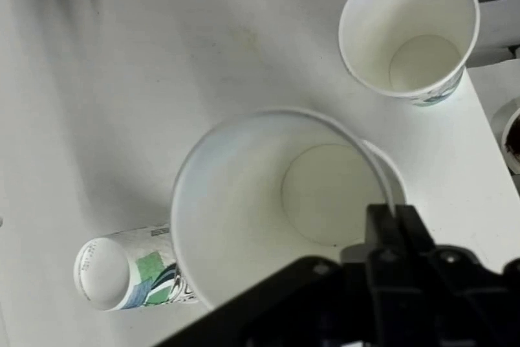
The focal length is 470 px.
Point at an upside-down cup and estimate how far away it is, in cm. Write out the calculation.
Pixel: (144, 273)
Endpoints: (128, 231), (138, 307)
Apparent size = sqrt((138 - 128)^2 + (307 - 231)^2) = 77 px
Actual size: about 6.3 cm
Depth = focal length * actual size / apparent size = 470 * 6.3 / 77 = 38.5 cm
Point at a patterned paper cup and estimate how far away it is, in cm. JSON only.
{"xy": [236, 198], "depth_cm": 23.3}
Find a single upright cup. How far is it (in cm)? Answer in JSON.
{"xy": [410, 17], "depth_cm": 36.7}
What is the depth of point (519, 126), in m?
0.853
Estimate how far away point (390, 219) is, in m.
0.155
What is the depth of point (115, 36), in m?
0.522
